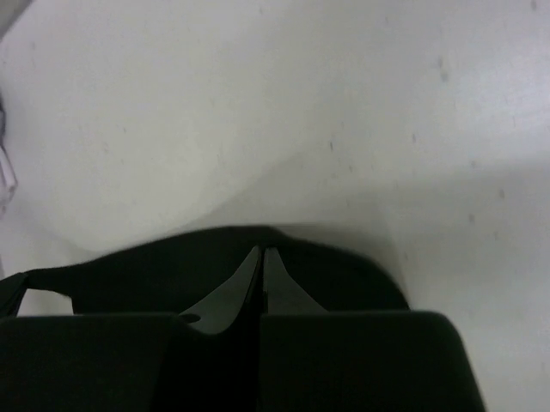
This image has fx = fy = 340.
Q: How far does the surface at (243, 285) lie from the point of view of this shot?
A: 9.8 cm
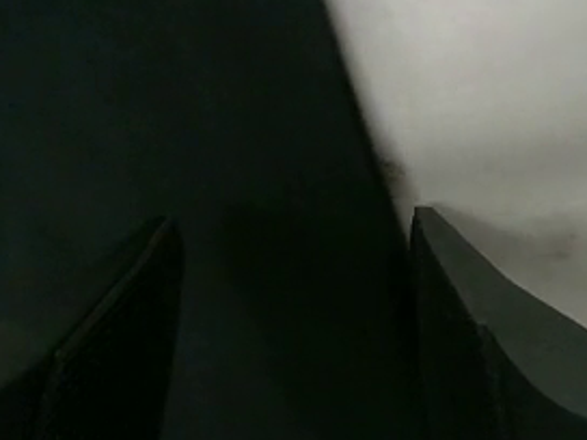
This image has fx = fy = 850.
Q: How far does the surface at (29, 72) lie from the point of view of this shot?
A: 20.0 cm
